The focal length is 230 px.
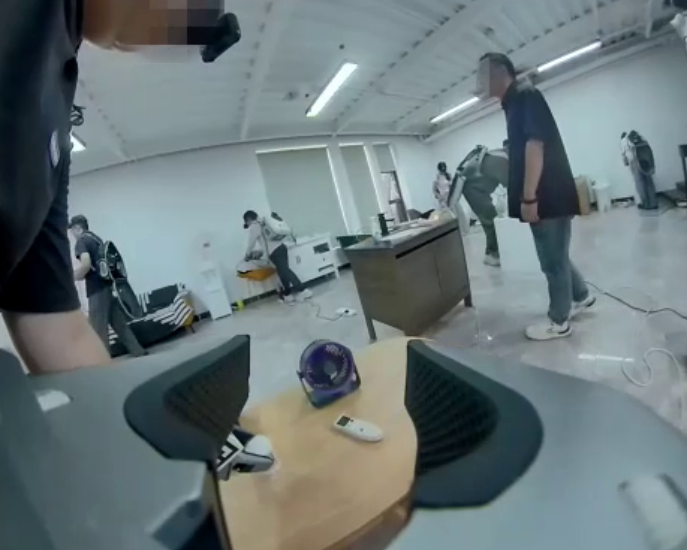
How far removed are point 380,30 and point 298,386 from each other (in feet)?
9.978

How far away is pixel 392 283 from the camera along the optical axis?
52.80 inches

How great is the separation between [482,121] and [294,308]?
524.2 cm

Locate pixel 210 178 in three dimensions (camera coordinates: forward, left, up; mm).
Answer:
(2920, 2075, 1434)

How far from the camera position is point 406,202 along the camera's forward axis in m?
4.883

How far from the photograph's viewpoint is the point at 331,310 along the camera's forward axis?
2.521 metres

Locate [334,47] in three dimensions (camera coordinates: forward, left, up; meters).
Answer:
(1.639, 0.055, 2.396)

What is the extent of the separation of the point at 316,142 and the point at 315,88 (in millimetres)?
1447

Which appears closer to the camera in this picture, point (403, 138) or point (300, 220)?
point (300, 220)

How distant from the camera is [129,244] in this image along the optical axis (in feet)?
7.970

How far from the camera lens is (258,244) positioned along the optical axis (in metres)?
2.938

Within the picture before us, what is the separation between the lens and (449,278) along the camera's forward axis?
156.3 centimetres

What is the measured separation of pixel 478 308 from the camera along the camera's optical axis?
170.7cm

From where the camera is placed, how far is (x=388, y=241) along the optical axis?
140.2cm

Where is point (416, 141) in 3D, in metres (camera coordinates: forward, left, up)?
(4.917, -1.924, 3.304)

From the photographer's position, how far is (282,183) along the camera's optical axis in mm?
3609

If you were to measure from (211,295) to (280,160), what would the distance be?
2545 mm

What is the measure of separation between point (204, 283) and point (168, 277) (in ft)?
1.985

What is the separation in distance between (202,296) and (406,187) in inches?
180.77

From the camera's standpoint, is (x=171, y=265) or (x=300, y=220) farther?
(x=300, y=220)

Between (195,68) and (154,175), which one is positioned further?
(154,175)

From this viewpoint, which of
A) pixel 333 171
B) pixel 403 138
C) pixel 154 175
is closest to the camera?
pixel 154 175

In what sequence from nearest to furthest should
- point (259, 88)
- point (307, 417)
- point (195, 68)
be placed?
1. point (307, 417)
2. point (195, 68)
3. point (259, 88)
